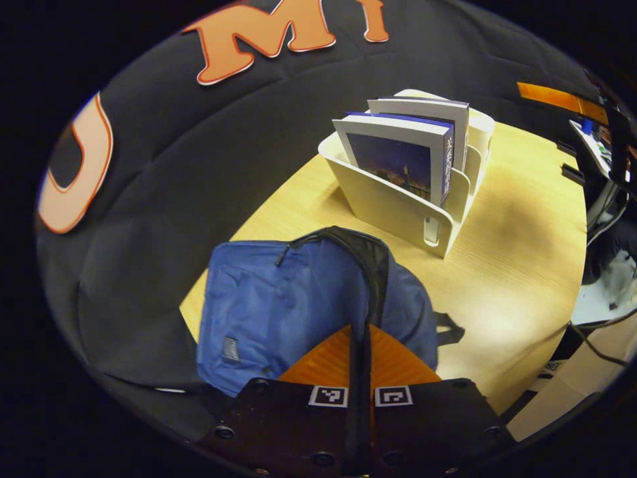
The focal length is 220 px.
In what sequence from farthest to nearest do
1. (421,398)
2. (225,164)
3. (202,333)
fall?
(225,164), (202,333), (421,398)

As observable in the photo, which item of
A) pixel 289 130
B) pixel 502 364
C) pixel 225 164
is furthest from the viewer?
pixel 289 130

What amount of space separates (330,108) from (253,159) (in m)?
0.290

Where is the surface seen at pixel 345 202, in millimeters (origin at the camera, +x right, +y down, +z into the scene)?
(62, -97, 491)

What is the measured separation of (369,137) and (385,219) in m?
0.175

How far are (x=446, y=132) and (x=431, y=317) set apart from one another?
28.7 centimetres

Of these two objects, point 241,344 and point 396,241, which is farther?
point 396,241

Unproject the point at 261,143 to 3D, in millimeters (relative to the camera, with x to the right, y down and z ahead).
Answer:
(-145, -255, 449)

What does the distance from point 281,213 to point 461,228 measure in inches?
16.89

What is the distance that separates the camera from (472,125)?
0.950ft

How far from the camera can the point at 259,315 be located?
0.313 metres

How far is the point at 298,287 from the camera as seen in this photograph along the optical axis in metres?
0.317

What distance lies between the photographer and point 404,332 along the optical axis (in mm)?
251

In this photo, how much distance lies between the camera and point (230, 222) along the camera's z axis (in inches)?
20.98

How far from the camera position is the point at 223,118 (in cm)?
33.4

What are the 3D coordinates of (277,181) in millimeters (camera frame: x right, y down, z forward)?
(-121, -183, 577)

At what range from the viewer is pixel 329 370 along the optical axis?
0.274ft

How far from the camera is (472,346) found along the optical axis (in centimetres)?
23.4

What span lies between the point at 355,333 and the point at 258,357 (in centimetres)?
23.8

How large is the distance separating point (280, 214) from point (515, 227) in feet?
1.824

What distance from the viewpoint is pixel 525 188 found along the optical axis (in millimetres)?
309

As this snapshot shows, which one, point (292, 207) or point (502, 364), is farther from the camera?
point (292, 207)
